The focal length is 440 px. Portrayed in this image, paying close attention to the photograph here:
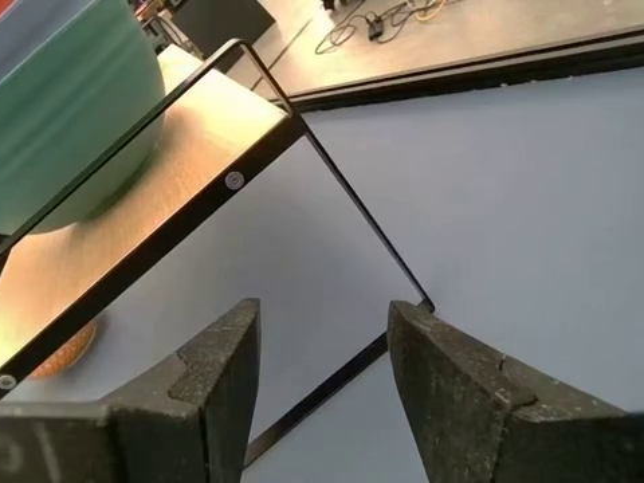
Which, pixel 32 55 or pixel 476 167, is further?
pixel 476 167

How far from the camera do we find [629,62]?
0.32 meters

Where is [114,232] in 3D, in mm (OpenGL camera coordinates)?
(-103, 4, -206)

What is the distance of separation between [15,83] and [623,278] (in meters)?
0.29

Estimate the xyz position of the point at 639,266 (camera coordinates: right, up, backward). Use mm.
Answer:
(157, -12, -226)

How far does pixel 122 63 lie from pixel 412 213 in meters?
0.23

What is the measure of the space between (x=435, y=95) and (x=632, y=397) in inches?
12.60

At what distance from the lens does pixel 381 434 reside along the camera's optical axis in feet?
0.78

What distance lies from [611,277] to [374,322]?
13.1 centimetres

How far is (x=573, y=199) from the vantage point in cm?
27.2

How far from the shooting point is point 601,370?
203mm

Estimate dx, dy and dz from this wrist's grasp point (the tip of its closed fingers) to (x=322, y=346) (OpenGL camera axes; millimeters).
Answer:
(-2, -53, -184)

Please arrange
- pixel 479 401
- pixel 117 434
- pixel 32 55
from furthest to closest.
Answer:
1. pixel 32 55
2. pixel 479 401
3. pixel 117 434

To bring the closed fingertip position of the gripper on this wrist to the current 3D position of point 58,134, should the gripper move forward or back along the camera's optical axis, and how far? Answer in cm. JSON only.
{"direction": "forward", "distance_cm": 7.0}

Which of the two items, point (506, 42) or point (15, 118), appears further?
point (506, 42)

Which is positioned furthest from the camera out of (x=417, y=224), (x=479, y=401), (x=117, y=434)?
(x=417, y=224)

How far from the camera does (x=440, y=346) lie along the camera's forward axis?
80mm

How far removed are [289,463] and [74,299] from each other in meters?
0.16

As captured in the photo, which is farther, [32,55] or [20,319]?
[20,319]

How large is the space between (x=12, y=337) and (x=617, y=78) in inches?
16.25

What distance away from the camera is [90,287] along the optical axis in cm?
18.0

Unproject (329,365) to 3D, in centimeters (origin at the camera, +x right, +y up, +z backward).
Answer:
(0.4, -8.0, -28.1)

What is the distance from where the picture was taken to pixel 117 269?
0.590ft

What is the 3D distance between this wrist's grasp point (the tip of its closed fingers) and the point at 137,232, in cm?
11.9

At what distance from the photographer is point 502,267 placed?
0.872 ft

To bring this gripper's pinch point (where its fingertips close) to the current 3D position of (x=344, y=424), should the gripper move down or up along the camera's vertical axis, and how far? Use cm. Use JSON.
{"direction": "down", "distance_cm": 8.8}

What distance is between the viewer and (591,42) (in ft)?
1.12
